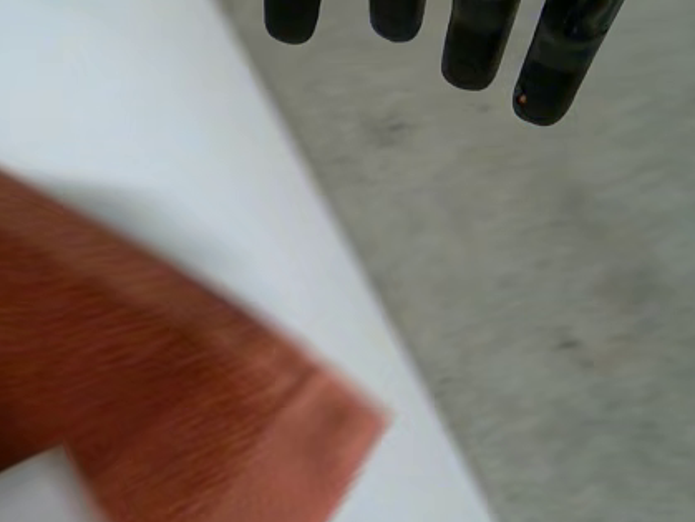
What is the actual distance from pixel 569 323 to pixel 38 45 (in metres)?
0.38

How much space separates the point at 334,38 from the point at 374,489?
1.155 feet

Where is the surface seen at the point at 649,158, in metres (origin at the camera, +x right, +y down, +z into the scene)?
(0.199, -0.068, 0.460)

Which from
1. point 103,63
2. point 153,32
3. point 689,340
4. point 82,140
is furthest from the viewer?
point 689,340

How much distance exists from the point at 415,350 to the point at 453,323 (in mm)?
35

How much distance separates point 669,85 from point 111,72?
0.36 metres

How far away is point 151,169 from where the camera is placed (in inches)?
10.89

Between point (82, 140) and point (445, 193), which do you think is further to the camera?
point (445, 193)

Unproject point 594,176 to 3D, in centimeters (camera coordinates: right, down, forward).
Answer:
(16.7, -5.8, 46.9)

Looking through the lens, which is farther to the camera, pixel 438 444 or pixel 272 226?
pixel 438 444

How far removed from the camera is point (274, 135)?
0.49 meters

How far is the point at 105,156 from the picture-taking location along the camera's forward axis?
0.25 meters

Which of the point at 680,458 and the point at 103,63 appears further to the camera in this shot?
the point at 680,458

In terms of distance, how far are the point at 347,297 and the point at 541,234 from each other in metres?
0.15

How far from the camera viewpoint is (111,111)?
0.883 ft

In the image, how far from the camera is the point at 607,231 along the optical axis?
46.8 centimetres

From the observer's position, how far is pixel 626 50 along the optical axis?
1.517ft

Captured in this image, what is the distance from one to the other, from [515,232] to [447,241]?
4.8 cm

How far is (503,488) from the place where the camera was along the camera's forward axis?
49.1cm

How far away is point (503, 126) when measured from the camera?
0.49m

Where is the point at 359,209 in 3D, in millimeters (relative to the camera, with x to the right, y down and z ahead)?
(8, -40, 518)

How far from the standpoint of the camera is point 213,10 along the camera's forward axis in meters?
0.52

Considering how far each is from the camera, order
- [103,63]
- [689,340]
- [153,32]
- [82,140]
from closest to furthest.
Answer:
[82,140], [103,63], [153,32], [689,340]
